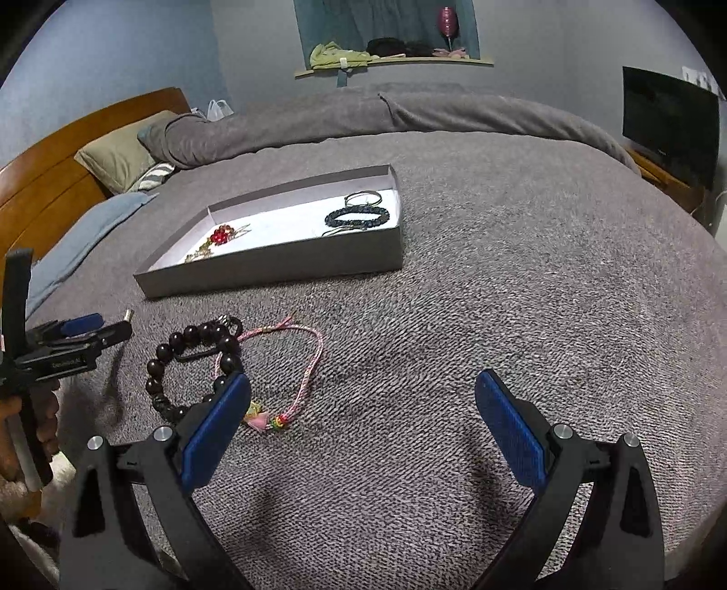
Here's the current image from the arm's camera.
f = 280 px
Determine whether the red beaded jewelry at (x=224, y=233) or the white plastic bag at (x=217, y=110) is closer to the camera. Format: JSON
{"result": "red beaded jewelry"}
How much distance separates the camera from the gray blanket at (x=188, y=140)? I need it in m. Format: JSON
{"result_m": 0.883}
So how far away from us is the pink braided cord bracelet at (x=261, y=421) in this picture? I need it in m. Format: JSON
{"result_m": 0.143}
